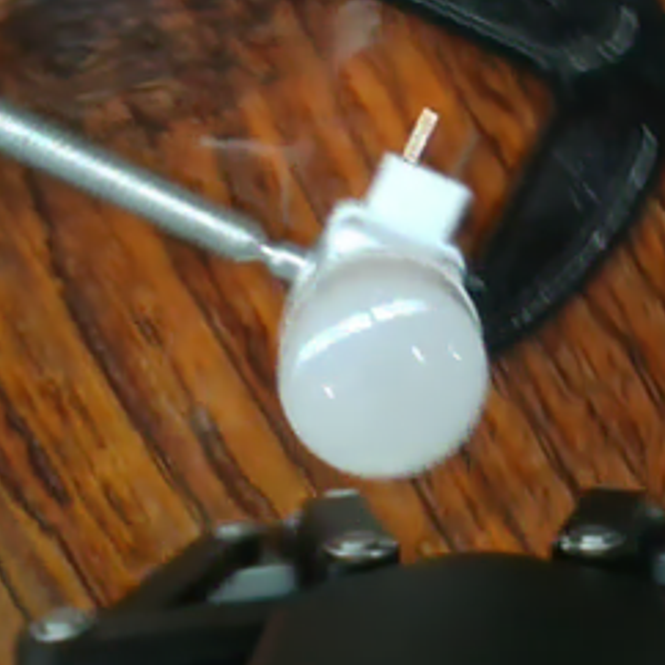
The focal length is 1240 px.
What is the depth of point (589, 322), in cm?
40.2
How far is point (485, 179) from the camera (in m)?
0.39
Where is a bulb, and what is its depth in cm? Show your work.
Location: (377, 342)
Opposite edges: (384, 254), (384, 476)
Span in pixels = 476 - 254 = 222 px
Real span ≈ 5.3 cm
Distance = focal length * real span / span in pixels = 1240 * 5.3 / 222 = 29.6 cm
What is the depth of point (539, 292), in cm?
38.4
